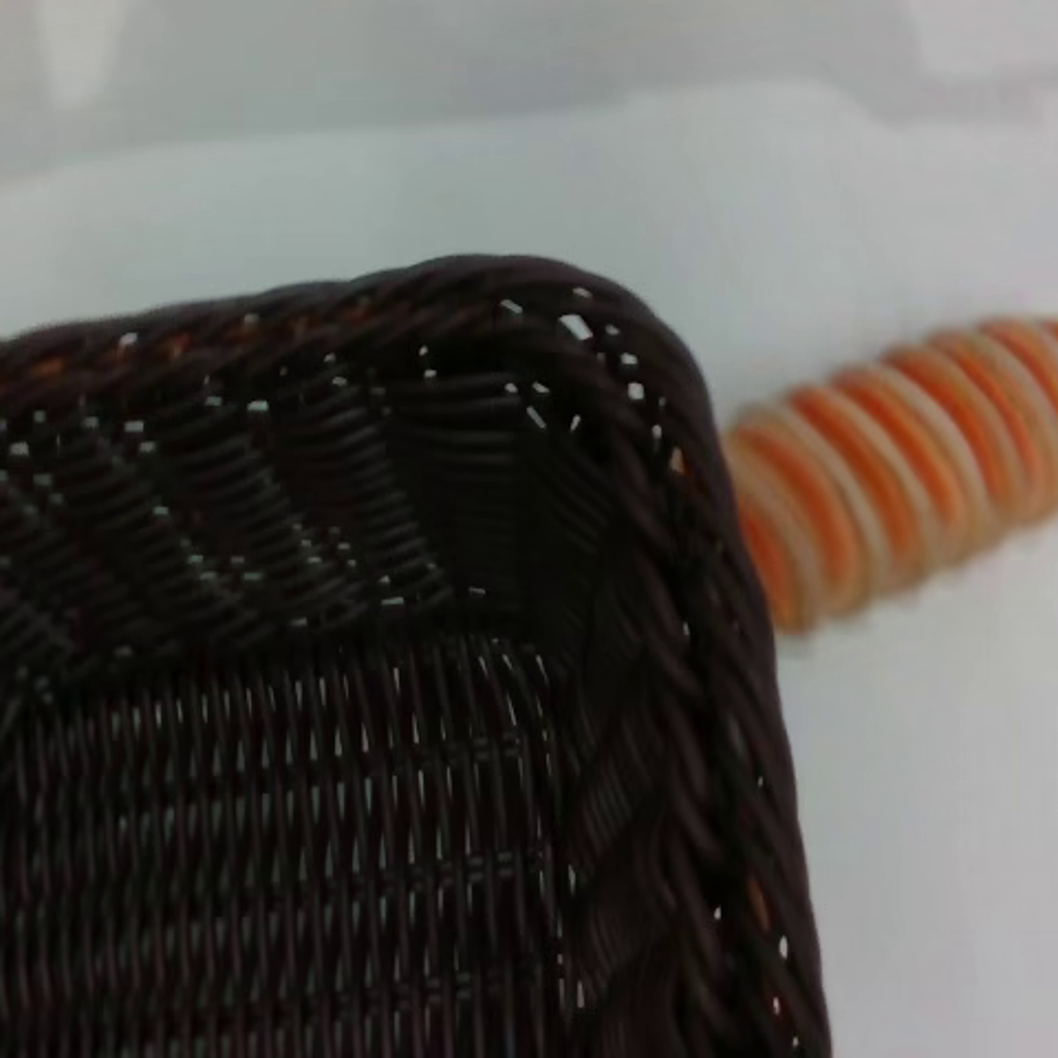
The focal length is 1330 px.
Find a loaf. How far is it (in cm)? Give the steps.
Pixel: (880, 499)
Opposite edges: (883, 352), (965, 561)
Apparent size = √((965 - 883)² + (561 - 352)²) = 225 px
True size ≈ 6.5 cm
Depth = focal length · true size / apparent size = 1330 · 6.5 / 225 = 38.4 cm
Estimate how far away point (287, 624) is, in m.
0.392
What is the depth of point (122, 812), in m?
0.381
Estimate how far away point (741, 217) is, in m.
0.428
